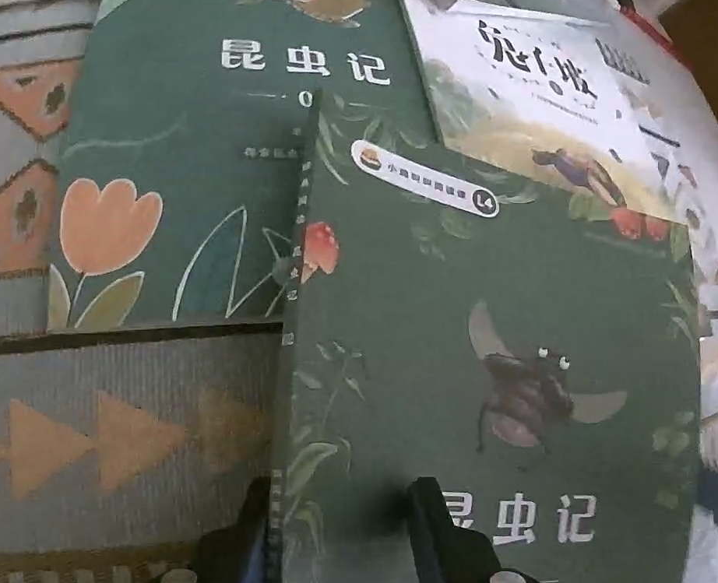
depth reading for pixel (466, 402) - 13.3 centimetres
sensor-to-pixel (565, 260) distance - 16.2 centimetres
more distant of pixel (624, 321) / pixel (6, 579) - pixel (624, 321)
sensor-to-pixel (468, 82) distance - 19.7 centimetres
